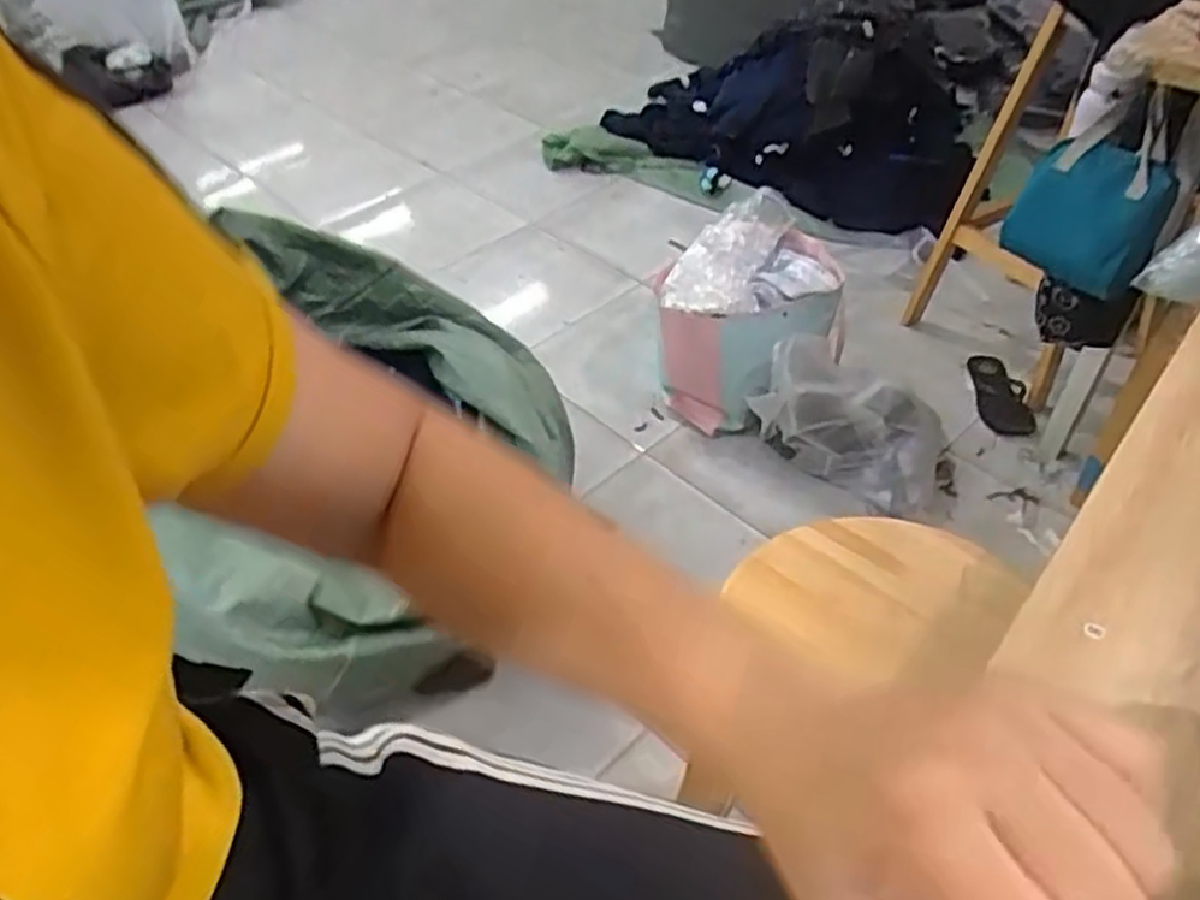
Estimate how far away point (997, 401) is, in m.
1.74
